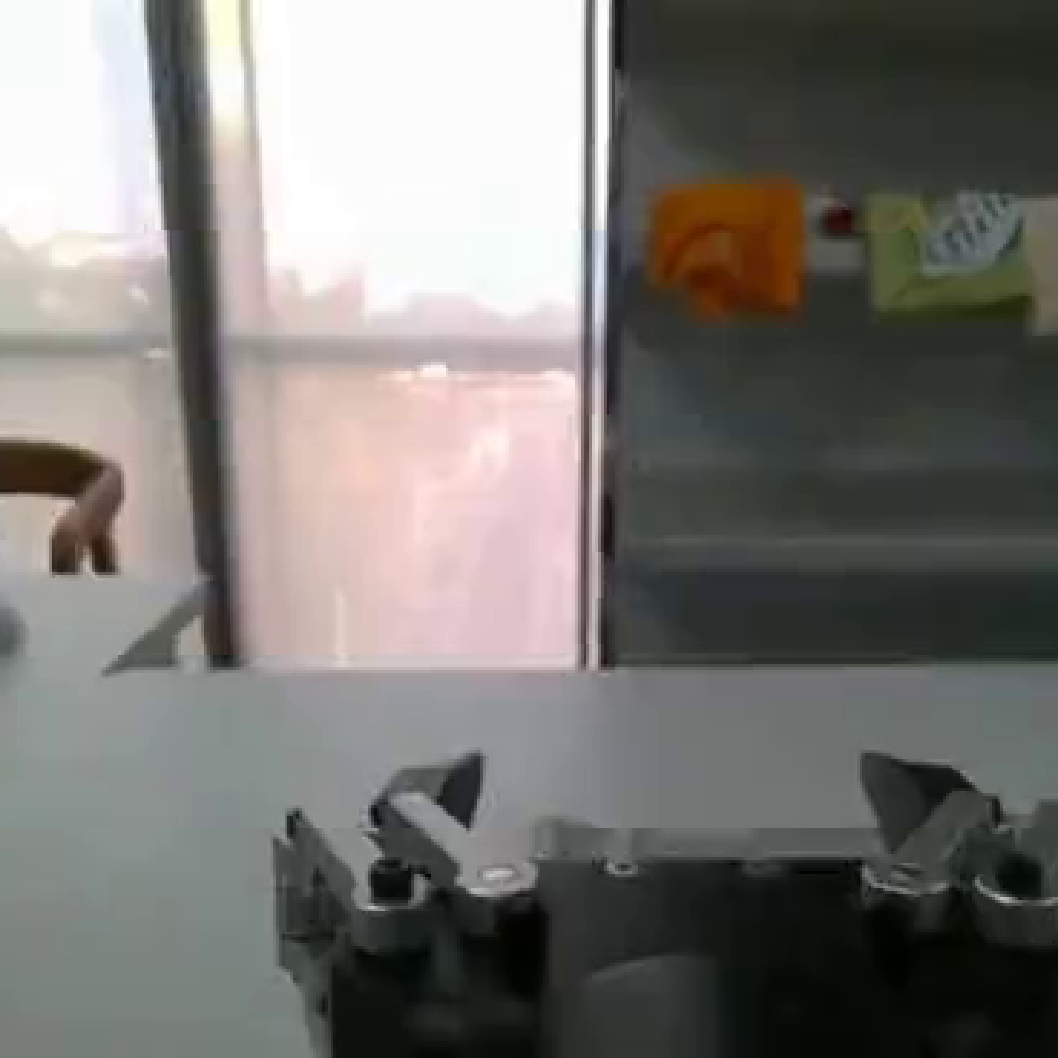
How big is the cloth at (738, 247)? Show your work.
Real span ≈ 17.8 cm
Endpoints: (648, 247), (803, 247)
Span in the image = 803 - 648 = 155 px
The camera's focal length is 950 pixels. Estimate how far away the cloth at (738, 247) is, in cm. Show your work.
Distance = focal length · real span / span in the image = 950 · 17.8 / 155 = 109.1 cm
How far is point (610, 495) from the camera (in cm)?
105.9
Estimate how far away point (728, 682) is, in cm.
62.0
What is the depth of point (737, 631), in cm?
158.4
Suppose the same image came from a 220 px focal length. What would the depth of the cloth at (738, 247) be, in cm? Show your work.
Distance = focal length · real span / span in the image = 220 · 17.8 / 155 = 25.3 cm
